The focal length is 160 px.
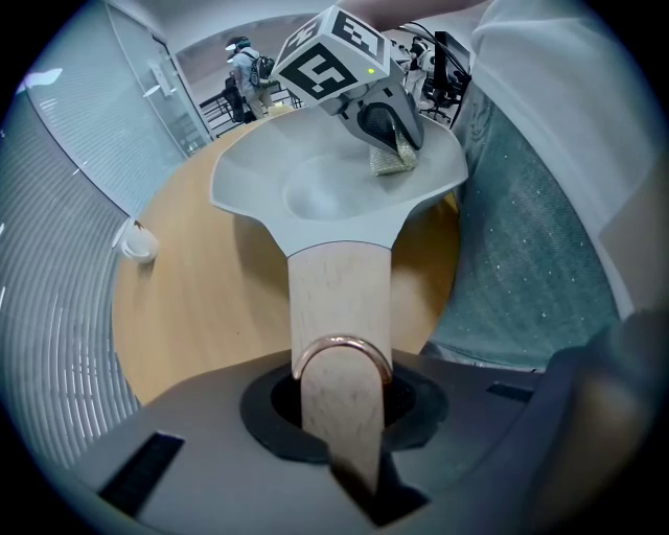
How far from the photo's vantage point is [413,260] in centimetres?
16.9

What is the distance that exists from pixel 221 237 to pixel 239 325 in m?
0.143

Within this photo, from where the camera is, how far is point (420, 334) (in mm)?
138

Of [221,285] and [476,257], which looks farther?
[221,285]

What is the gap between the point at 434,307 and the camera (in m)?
0.146

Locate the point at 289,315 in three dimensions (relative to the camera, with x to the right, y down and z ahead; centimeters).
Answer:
(-5.1, 5.2, 15.6)

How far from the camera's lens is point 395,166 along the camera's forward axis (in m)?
0.209

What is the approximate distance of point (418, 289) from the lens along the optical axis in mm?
155

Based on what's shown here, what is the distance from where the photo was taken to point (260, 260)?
0.185 m

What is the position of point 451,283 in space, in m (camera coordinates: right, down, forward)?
(0.126, 0.021, 0.154)

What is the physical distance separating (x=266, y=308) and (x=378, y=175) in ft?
0.814

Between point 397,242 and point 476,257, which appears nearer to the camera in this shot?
point 476,257

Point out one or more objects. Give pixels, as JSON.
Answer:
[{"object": "pan", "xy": [314, 177]}, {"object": "copper-coloured ring", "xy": [340, 340]}]

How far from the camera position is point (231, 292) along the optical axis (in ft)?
0.566

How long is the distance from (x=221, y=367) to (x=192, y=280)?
136 mm

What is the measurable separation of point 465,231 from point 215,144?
0.830 metres

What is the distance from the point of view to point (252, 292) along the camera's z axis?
170 millimetres

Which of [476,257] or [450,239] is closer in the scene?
[476,257]
